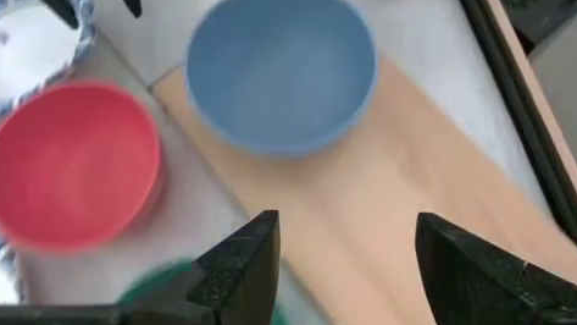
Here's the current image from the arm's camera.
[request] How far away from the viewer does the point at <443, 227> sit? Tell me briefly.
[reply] Approximately 9.0 centimetres.
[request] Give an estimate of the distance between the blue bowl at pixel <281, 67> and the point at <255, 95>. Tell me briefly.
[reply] roughly 3.6 centimetres
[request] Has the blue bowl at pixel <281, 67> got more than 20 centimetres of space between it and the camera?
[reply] yes
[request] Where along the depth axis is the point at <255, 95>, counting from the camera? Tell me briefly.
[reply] The point at <255, 95> sits about 35.4 centimetres away.
